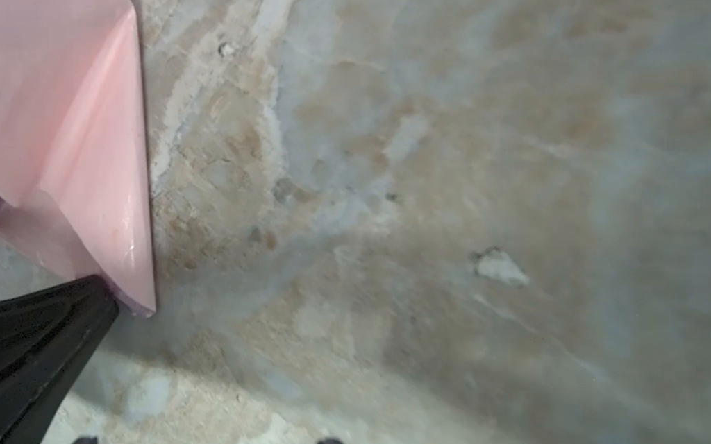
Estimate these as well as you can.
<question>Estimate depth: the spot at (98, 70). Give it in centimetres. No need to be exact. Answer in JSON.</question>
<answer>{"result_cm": 11}</answer>
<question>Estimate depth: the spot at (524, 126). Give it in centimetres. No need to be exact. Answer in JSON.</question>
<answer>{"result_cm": 10}</answer>
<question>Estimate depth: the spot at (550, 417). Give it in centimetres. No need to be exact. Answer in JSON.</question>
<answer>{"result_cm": 11}</answer>
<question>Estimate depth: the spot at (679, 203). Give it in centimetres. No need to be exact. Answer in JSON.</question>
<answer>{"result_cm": 9}</answer>
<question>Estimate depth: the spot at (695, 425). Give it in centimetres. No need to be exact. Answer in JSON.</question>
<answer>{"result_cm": 10}</answer>
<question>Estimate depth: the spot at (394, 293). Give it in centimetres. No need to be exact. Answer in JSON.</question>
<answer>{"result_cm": 11}</answer>
